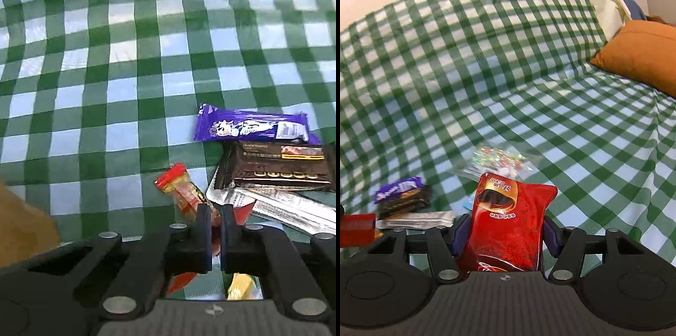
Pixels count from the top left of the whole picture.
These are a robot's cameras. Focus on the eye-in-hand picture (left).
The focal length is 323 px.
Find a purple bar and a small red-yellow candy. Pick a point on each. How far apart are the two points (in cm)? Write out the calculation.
Purple bar: pixel (250, 127), depth ≈ 29.7 cm
Small red-yellow candy: pixel (181, 193), depth ≈ 27.8 cm
Offset across the image ≈ 8.5 cm
Depth offset = 29.7 - 27.8 = 1.9 cm
Total distance = sqrt(offset across the image^2 + depth offset^2) = sqrt(8.5^2 + 1.9^2) = 8.7 cm
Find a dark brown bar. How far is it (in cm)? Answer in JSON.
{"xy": [281, 175], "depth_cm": 28.1}
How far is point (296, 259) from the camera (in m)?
0.079
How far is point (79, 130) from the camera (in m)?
0.312
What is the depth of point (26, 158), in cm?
29.3
